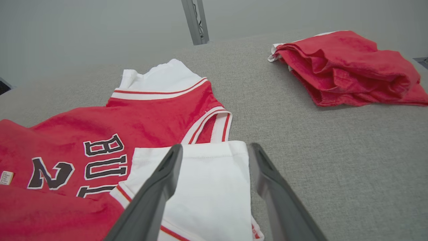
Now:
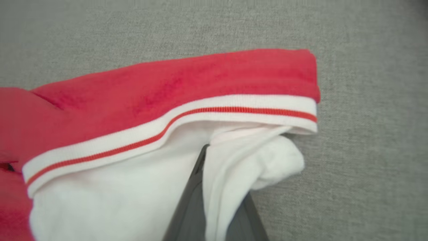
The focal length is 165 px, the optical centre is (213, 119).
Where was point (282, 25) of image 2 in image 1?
[213, 95]
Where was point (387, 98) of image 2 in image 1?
[262, 118]
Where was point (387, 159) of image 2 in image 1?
[264, 143]
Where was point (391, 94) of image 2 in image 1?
[264, 116]
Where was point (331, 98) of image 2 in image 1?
[237, 123]
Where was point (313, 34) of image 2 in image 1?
[228, 97]
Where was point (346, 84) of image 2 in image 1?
[244, 116]
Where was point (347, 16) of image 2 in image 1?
[243, 86]
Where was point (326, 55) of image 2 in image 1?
[234, 105]
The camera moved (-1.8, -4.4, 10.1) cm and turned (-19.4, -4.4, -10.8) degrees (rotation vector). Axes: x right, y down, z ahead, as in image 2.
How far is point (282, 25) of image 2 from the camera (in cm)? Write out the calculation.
In image 1: (213, 95)
Lens distortion: small
Corrected for the turn = (213, 95) rotated by (19.4, 4.4, 10.8) degrees = (237, 34)
Disparity in x = 237 - 282 = -45 px
Pixels from centre = 237 - 213 = 24 px
Depth = (focal length · move right - pixels from centre · move ahead) / disparity = (165 · (-1.8) - 24 · 10.1) / (-45) = (-297 - 242.4) / (-45) = -539.4 / (-45) = 12.0 cm
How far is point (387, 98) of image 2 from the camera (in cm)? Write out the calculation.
In image 1: (262, 118)
Lens distortion: too large to triangulate
Depth ≈ 9.1 cm
